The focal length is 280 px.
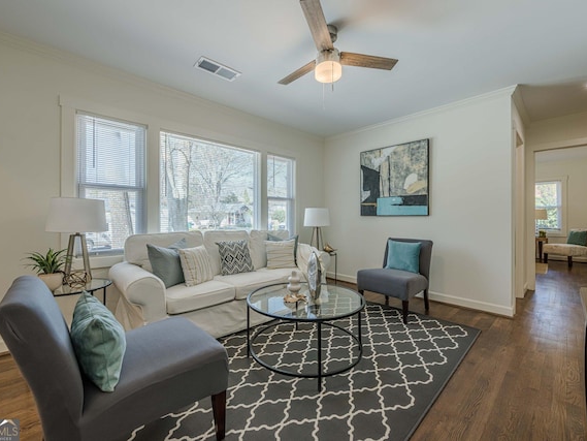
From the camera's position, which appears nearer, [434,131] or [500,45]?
[500,45]

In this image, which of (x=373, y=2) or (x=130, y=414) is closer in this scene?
(x=130, y=414)

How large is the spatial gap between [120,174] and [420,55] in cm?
311

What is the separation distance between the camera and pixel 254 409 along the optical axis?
1.65m

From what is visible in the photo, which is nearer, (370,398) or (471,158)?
(370,398)

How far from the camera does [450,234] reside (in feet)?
12.1

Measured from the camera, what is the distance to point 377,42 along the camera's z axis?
2.35 m

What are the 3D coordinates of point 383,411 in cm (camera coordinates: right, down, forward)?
(53, 112, 166)

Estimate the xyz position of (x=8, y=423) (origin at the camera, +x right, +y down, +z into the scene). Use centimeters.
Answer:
(-149, 106, 140)

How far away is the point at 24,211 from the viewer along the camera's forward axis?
2265 mm

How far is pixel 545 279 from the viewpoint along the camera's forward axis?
517 centimetres

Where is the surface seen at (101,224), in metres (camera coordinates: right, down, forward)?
(-1.54, 0.03, 2.17)

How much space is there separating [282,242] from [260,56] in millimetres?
2115

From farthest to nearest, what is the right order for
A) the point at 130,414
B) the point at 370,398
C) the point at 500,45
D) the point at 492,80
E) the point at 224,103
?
the point at 224,103 → the point at 492,80 → the point at 500,45 → the point at 370,398 → the point at 130,414

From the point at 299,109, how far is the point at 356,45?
58.3 inches

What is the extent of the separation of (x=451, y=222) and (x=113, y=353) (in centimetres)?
380

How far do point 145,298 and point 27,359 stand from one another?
1.21 m

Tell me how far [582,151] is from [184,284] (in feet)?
27.6

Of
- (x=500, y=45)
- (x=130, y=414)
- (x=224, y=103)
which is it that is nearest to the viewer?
(x=130, y=414)

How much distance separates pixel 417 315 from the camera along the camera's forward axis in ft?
10.6

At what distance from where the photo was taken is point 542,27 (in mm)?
2162

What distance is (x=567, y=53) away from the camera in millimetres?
2499

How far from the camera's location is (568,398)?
181cm
